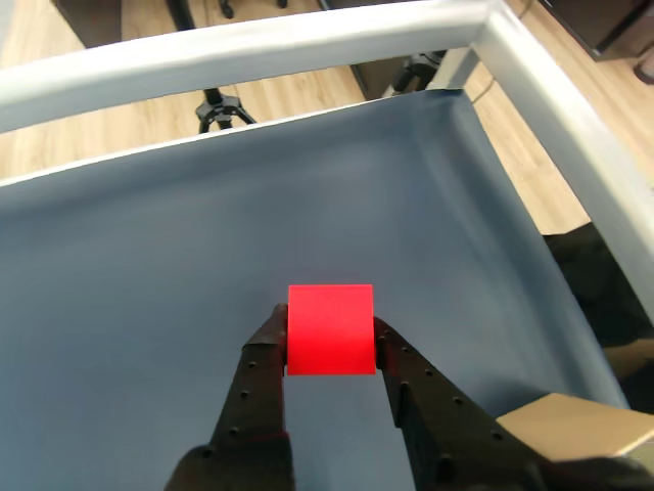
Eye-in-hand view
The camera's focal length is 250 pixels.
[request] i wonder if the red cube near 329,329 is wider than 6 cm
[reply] nope
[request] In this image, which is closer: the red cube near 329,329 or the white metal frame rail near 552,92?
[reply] the red cube
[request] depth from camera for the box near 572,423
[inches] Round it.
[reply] about 7 in
